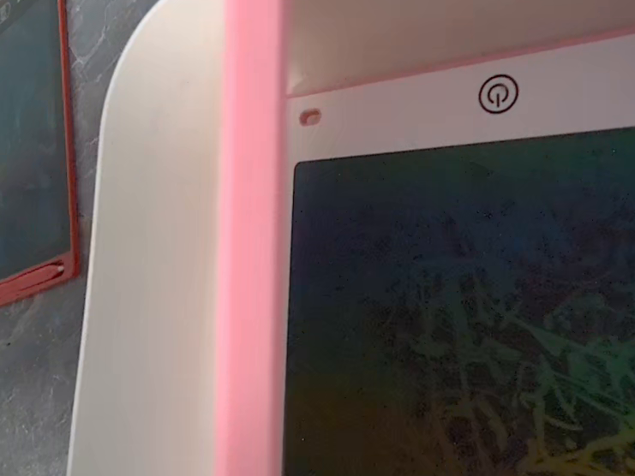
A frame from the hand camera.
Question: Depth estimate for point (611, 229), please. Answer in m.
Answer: about 0.170 metres

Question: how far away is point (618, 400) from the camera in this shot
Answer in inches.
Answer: about 6.6 inches

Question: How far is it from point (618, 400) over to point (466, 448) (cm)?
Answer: about 4.4 centimetres

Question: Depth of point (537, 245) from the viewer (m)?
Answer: about 0.180 metres

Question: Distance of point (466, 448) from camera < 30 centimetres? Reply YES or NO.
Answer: YES

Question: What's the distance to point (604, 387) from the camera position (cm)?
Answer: about 17.0 centimetres

